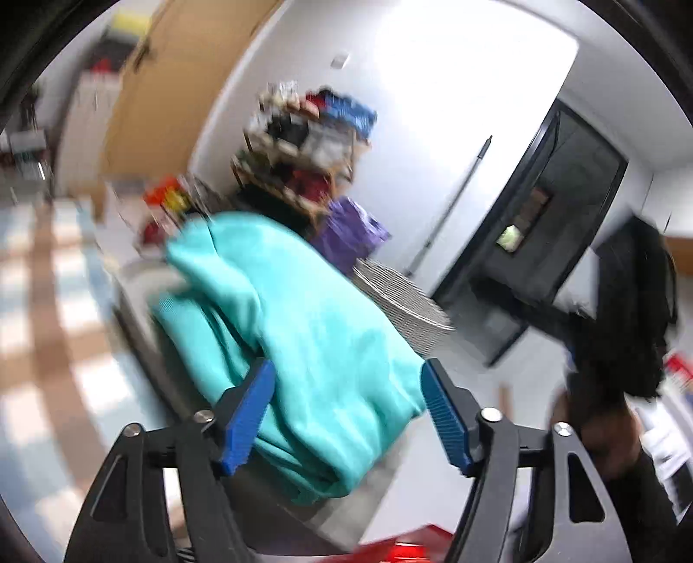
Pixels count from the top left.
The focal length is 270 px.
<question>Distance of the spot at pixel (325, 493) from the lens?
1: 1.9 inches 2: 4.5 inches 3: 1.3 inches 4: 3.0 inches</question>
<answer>2</answer>
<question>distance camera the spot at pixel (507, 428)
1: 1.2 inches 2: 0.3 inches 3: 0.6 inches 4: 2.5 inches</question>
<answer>4</answer>
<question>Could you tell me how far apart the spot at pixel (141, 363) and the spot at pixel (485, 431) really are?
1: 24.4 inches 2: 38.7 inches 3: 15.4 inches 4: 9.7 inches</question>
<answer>4</answer>
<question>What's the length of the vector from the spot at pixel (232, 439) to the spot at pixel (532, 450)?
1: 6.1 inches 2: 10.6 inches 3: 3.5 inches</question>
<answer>3</answer>
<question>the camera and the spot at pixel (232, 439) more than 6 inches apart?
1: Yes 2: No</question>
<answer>2</answer>
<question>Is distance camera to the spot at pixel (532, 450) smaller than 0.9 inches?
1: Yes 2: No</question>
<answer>2</answer>
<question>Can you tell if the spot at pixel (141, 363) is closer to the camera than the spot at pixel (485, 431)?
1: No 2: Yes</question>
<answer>1</answer>
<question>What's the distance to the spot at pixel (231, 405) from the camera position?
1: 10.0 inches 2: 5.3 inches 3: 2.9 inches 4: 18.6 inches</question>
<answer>3</answer>
